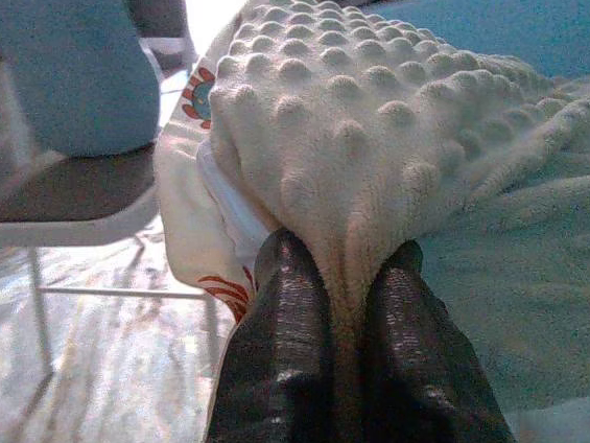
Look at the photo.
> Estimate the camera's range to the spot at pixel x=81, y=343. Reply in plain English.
Depth: 38.8 inches.
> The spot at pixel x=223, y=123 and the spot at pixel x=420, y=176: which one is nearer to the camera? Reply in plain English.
Pretty sure it's the spot at pixel x=420, y=176.
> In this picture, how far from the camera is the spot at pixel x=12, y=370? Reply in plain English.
Around 38.1 inches.
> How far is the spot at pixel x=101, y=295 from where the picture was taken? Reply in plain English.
About 43.4 inches from the camera.
